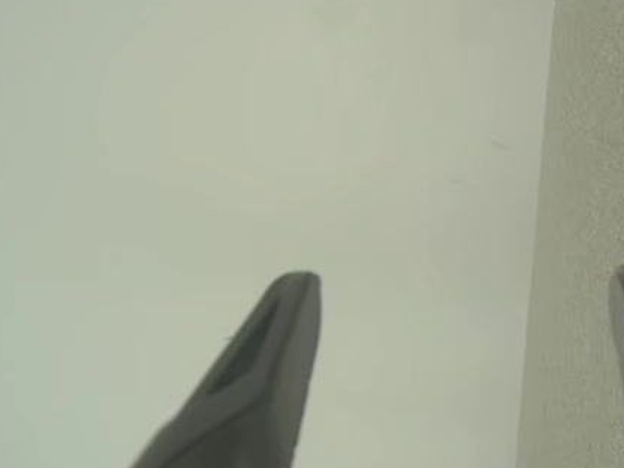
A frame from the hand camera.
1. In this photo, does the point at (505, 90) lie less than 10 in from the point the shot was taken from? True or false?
false
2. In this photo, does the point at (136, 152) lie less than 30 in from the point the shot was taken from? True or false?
true
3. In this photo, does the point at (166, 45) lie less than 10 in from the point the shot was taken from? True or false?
false
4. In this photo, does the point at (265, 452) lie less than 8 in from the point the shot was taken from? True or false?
true
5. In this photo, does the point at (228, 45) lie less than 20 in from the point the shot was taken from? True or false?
false
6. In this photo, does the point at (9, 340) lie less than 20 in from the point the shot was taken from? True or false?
false
